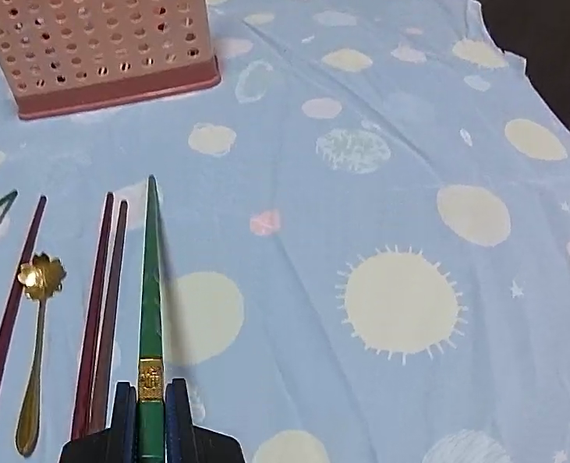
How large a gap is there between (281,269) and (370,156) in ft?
0.373

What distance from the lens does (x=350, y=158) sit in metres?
0.321

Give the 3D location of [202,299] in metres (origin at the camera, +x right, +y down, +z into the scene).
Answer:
(-0.042, 0.035, 0.245)

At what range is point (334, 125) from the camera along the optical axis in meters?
0.347

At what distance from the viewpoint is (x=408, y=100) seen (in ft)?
1.226

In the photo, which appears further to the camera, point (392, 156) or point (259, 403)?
point (392, 156)

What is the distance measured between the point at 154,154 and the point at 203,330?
151 millimetres

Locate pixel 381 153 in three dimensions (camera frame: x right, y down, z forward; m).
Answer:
(0.068, -0.053, 0.325)

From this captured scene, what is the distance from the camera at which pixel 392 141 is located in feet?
1.097

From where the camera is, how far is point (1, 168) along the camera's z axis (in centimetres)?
33.1

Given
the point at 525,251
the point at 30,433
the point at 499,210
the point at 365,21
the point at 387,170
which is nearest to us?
the point at 30,433

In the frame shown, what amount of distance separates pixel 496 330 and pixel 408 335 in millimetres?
50

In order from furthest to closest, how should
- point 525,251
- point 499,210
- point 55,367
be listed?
point 499,210 → point 525,251 → point 55,367

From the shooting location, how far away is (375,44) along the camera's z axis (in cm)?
44.6

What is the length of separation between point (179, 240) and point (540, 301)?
210 millimetres

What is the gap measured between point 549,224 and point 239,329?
211 millimetres

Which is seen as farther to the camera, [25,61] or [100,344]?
[25,61]

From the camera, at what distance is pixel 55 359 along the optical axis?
0.218 metres

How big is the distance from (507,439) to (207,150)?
0.257m

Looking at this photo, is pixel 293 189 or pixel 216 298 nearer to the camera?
pixel 216 298

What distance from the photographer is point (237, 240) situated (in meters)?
0.273

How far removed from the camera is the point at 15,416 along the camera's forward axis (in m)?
0.194

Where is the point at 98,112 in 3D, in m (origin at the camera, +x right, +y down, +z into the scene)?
(-0.152, -0.104, 0.379)
